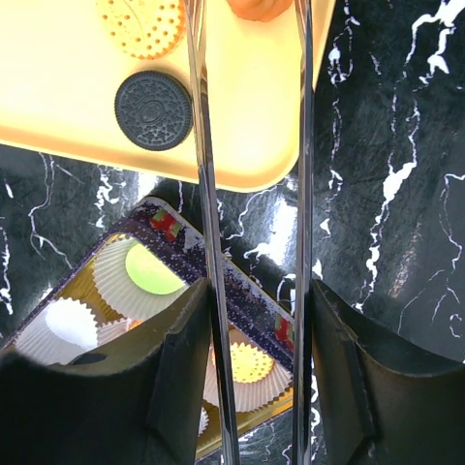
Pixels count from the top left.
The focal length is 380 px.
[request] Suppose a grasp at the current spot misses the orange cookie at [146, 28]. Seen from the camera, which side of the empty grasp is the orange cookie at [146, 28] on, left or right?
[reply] left
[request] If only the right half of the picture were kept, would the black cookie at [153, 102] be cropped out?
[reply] yes
